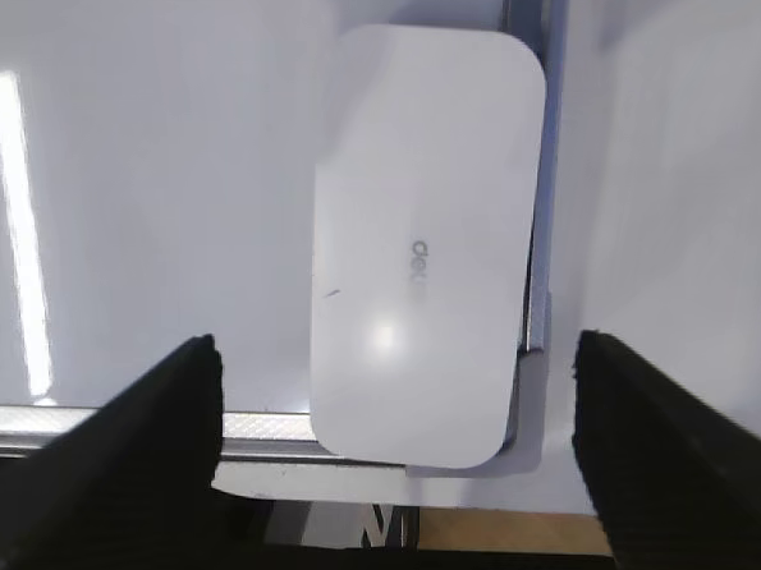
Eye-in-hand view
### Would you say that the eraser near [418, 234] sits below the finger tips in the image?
no

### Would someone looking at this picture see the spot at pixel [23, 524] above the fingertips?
no

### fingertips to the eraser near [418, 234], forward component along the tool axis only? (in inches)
2.4

